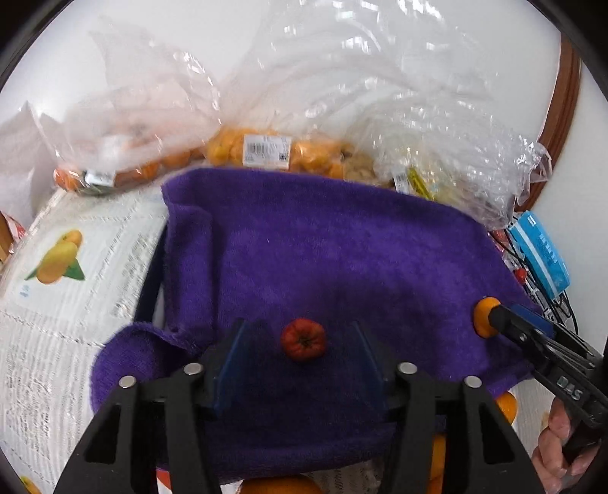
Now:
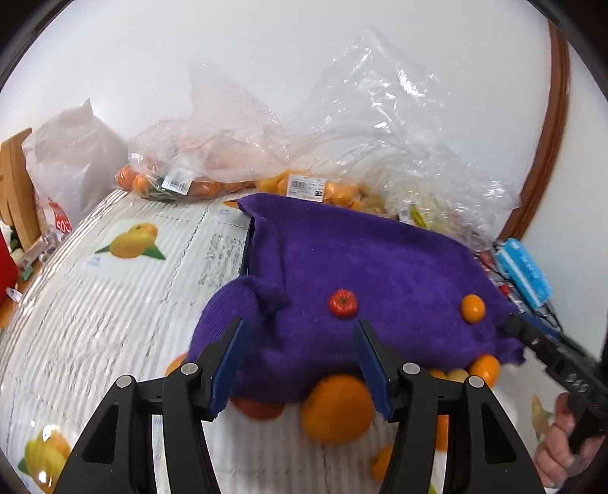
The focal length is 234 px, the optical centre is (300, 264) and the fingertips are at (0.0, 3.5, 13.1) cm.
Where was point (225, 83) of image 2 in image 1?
[138, 41]
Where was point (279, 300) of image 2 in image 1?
[204, 337]
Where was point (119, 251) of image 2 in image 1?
[44, 275]
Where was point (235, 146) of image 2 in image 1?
[154, 114]
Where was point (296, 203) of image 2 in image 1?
[248, 175]
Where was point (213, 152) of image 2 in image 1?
[133, 128]
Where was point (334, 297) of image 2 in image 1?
[291, 329]
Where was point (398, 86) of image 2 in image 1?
out of view
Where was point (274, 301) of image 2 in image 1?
[188, 346]
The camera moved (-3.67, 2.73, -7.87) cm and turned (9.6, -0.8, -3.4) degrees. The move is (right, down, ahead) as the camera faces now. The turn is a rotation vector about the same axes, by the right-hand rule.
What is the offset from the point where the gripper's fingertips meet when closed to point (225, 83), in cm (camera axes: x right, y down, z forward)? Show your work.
In image 1: (138, 41)
Lens distortion: too large to triangulate
Depth ≈ 18.5 cm
Right of the camera ≈ -7.9 cm
Down from the camera ≈ -19.2 cm
Offset = (right, down, depth) - fingertips = (-7.9, -19.2, 18.5) - (0.0, 3.5, 13.1) = (-7.9, -22.7, 5.4) cm
If I closed now, would that point be between the fingertips? no
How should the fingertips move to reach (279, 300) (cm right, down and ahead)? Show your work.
In image 1: (204, 337)
Lens distortion: too large to triangulate
Depth ≈ 18.2 cm
Right of the camera = (x - centre x) × depth / focal length = (279 - 300) × 18.2 / 234 = -1.6 cm
Down from the camera = (y - centre y) × depth / focal length = (300 - 264) × 18.2 / 234 = 2.8 cm
Offset = (right, down, depth) - fingertips = (-1.6, 2.8, 18.2) - (0.0, 3.5, 13.1) = (-1.6, -0.7, 5.1) cm
If I closed now, would that point be between the fingertips? no
